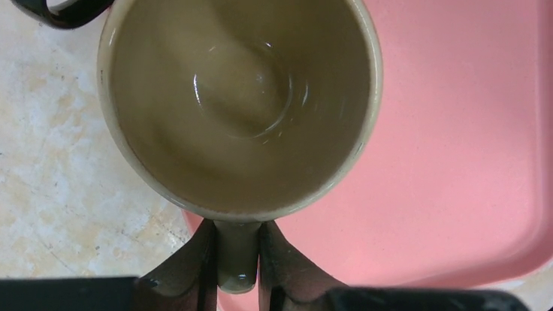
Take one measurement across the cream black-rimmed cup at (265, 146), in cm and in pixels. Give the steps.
True size: about 7.8 cm
Edges: (118, 146), (364, 146)
Size in the image = 364 - 118 = 246 px
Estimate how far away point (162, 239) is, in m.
0.215
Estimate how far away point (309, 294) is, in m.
0.062
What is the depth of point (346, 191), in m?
0.201
